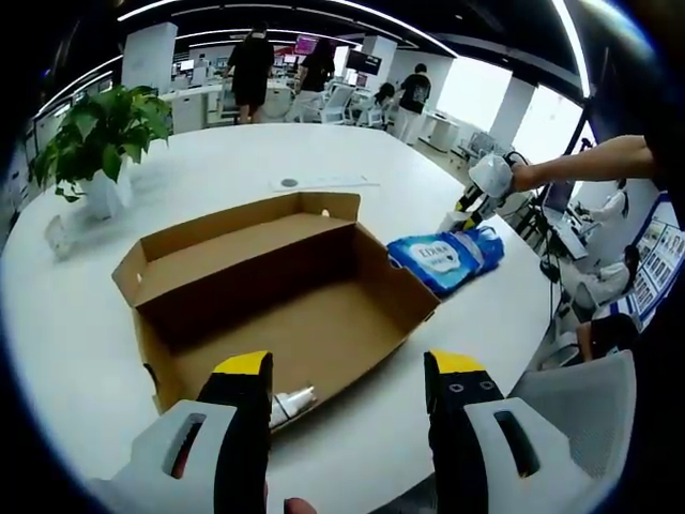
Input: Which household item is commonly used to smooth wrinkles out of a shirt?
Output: A clothes iron
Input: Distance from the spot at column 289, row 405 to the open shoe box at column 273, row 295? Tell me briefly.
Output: Around 5.8 inches.
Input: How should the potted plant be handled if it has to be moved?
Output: It should be lifted by its pot and kept upright, so that the leaves and stems are not damaged.
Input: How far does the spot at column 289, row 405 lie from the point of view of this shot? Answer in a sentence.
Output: It's roughly 7.1 inches from the lens.
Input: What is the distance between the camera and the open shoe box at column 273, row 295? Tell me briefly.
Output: Around 11.2 inches.
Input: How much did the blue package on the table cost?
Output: The photo does not show its price.
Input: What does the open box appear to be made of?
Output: It appears to be made of brown cardboard.
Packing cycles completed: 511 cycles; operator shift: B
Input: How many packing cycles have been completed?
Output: 511 cycles
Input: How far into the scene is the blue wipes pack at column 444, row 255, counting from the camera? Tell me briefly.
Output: Close to 15.3 inches.
